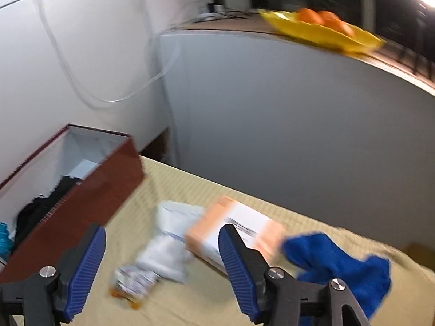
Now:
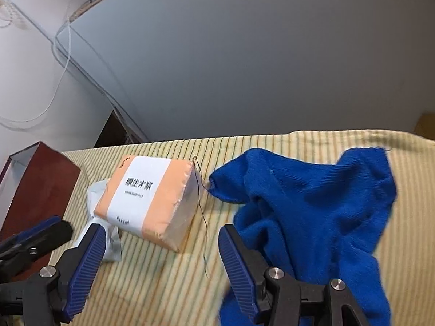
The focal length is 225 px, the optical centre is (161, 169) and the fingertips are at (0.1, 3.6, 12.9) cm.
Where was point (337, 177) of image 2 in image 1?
[361, 270]
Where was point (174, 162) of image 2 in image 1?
[271, 221]
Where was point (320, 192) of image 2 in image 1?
[350, 276]
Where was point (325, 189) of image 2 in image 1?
[353, 275]
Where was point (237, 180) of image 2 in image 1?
[306, 251]
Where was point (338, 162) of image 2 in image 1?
[363, 260]
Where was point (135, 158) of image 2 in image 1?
[237, 203]
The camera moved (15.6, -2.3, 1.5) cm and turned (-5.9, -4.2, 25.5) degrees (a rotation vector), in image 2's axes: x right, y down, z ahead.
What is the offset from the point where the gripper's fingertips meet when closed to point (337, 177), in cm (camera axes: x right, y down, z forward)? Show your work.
Same point in image 1: (361, 270)
Lens distortion: too large to triangulate
Depth ~ 15.5 cm
Right of the camera ~ 15.8 cm
Down from the camera ~ 0.8 cm
From the fingertips = (right, down, depth) - fingertips = (15.8, 0.8, 15.5) - (0.1, 3.6, 12.9) = (15.7, -2.8, 2.6) cm
Between the fingers? no
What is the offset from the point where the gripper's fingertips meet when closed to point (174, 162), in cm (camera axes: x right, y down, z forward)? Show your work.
Same point in image 1: (271, 221)
Lens distortion: too large to triangulate
Depth ~ 23.2 cm
Right of the camera = (x - centre x) * depth / focal length = (174 - 161) * 23.2 / 225 = 1.3 cm
Down from the camera = (y - centre y) * depth / focal length = (162 - 169) * 23.2 / 225 = -0.7 cm
From the fingertips = (right, down, depth) - fingertips = (1.3, -0.7, 23.2) - (0.1, 3.6, 12.9) = (1.2, -4.3, 10.3) cm
Between the fingers? no
